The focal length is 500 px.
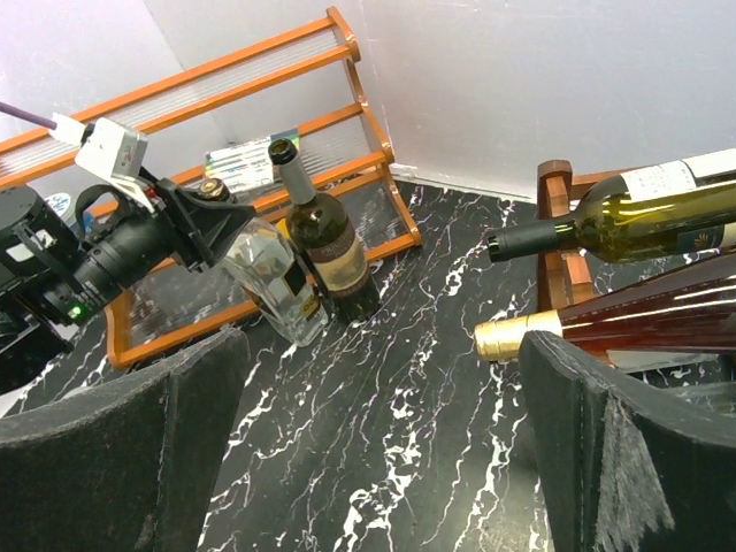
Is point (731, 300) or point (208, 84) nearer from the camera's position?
point (731, 300)

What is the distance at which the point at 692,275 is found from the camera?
0.314m

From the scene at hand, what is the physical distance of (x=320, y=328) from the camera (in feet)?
2.374

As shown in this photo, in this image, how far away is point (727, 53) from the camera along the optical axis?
1.672ft

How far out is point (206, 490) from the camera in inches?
4.89

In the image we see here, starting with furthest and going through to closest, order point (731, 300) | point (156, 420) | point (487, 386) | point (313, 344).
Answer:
point (313, 344)
point (487, 386)
point (731, 300)
point (156, 420)

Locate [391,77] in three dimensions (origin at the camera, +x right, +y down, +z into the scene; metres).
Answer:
(0.037, -0.300, 0.756)

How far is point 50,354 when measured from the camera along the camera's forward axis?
44.8 cm

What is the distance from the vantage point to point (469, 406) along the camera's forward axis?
1.970ft

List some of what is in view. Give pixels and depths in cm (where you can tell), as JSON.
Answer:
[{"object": "wine bottle", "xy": [714, 191], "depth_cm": 34.0}, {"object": "clear bottle", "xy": [273, 282]}]

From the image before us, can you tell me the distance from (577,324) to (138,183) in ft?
1.225

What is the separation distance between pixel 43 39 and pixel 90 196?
438 millimetres

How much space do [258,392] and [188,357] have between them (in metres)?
0.602

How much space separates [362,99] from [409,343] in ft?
1.152

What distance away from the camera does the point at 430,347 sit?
66.4cm

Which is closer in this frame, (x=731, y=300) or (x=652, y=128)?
(x=731, y=300)

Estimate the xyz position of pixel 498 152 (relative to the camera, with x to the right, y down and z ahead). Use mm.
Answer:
(203, -192, 760)

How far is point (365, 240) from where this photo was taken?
2.647ft
